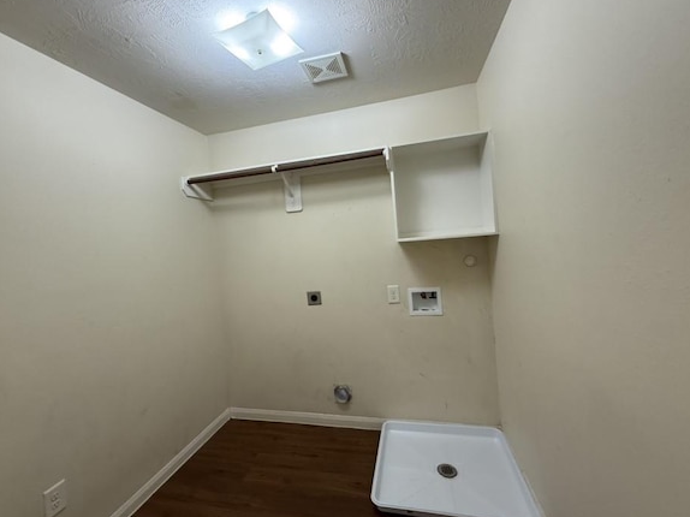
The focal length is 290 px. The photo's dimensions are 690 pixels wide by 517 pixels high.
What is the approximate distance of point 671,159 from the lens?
0.56 meters

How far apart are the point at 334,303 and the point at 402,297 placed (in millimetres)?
474

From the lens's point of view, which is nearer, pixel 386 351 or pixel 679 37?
pixel 679 37

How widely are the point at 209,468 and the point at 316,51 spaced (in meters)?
2.43

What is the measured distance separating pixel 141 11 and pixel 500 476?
8.79 feet

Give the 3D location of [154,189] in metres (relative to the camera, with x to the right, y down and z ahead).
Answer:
(-1.18, -0.43, 1.74)

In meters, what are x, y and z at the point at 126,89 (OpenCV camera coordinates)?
(-1.20, -0.93, 1.53)

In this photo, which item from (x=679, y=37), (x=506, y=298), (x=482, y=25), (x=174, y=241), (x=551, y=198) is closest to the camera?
(x=679, y=37)

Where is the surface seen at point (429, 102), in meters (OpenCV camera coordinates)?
(0.54, -1.01, 1.89)

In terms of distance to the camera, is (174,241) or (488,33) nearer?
(488,33)

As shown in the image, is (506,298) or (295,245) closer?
(506,298)

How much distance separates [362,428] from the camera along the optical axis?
6.89 ft

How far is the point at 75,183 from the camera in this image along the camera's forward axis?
1312 millimetres

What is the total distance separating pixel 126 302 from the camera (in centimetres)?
153

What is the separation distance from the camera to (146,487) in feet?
5.18

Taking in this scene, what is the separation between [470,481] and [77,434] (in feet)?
6.25

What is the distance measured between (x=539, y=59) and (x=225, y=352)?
8.20ft

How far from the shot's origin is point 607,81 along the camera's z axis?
70 centimetres

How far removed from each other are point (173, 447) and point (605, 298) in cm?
227

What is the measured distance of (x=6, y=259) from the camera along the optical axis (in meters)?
1.06

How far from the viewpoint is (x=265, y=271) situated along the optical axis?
86.7 inches

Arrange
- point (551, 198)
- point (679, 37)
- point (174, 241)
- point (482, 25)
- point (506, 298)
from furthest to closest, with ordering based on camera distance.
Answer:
point (174, 241) → point (506, 298) → point (482, 25) → point (551, 198) → point (679, 37)

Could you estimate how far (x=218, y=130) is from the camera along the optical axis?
7.13 ft
